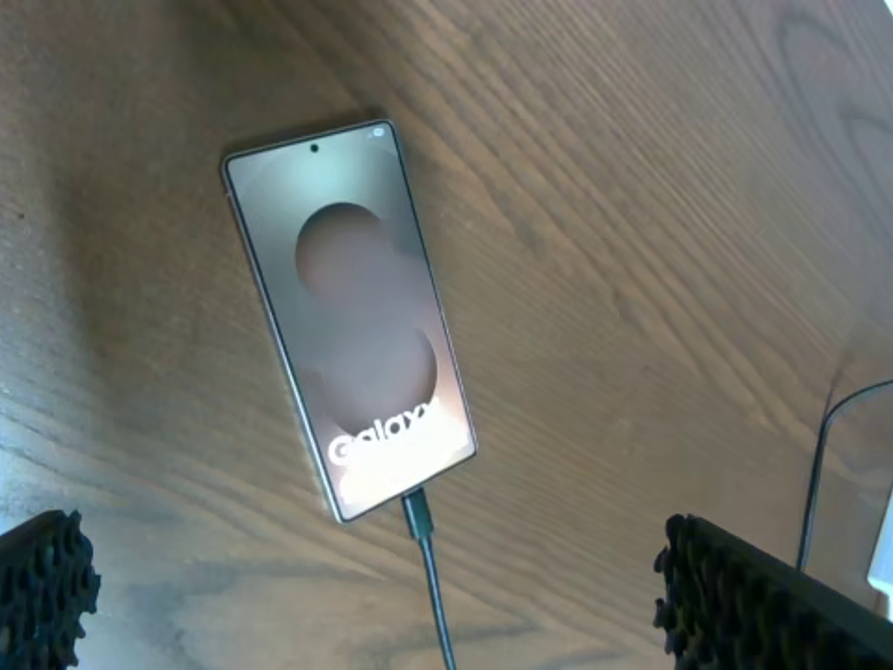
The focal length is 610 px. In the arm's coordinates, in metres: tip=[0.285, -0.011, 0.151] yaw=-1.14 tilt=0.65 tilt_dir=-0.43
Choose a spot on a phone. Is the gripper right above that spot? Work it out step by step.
Phone: at (317, 187)
Spot straight below the gripper: (176, 401)
Gap right in the picture ≈ 0.053 m
Gap up in the picture ≈ 0.086 m
Picture right, in the arm's axes = (cos(yaw), sin(yaw)) = (cos(-1.14), sin(-1.14)) = (0.418, -0.909)
Picture up, in the arm's axes = (-sin(yaw), cos(yaw)) = (0.909, 0.418)
Move = gap right × picture right + gap up × picture up = 0.053 × (0.418, -0.909) + 0.086 × (0.909, 0.418) = (0.100, -0.012) m
New position = tip + move = (0.285, -0.011) + (0.100, -0.012) = (0.385, -0.023) m
Length of the move = √(0.100² + (-0.012)²) = 0.101 m
Lined up (within 0.02 m)? 0.101 ≥ 0.02, so no
